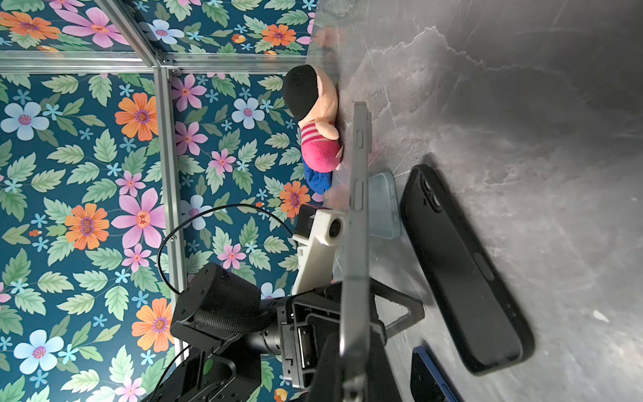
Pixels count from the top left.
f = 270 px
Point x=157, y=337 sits 76 centimeters from the camera.
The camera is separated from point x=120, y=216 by 76 centimeters.
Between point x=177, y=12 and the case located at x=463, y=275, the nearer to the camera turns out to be the case located at x=463, y=275.
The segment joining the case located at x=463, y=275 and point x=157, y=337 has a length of 81 centimeters.
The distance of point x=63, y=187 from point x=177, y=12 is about 49 centimeters.
